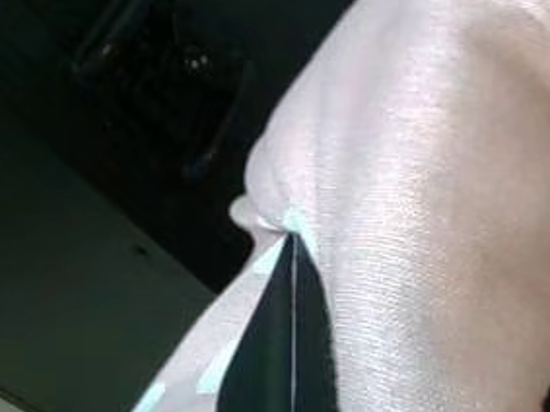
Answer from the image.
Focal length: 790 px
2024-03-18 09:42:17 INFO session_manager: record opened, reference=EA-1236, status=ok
Q: the spot at pixel x=212, y=49 vs the fabric at x=521, y=240, which is further away
Use a full sentence.
A: Of the two, the spot at pixel x=212, y=49 and the fabric at x=521, y=240, the farther is the spot at pixel x=212, y=49.
Q: Which one's further back, the spot at pixel x=137, y=162 or the spot at pixel x=447, y=238? Use a full sentence.
A: Of the pair the spot at pixel x=137, y=162 and the spot at pixel x=447, y=238, the one farther out is the spot at pixel x=137, y=162.
Q: Can you tell if the spot at pixel x=45, y=90 is closer to the camera than the spot at pixel x=232, y=368?
A: no
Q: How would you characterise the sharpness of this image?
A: The image is rather soft and blurry, with little fine detail in the dark areas.
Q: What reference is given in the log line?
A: The reference given in the log line is EA-1236.
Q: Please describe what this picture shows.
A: The picture shows a close view of pale, light-coloured fabric with some light turquoise patches, beside a dark pointed shape with a thin light line down its middle, against a dark background.
Q: Estimate the distance from the camera to the spot at pixel x=500, y=300. Measure in cm. Use a full sentence.
A: The camera depth at the spot at pixel x=500, y=300 is 6.7 centimeters.
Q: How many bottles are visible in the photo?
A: None are visible.
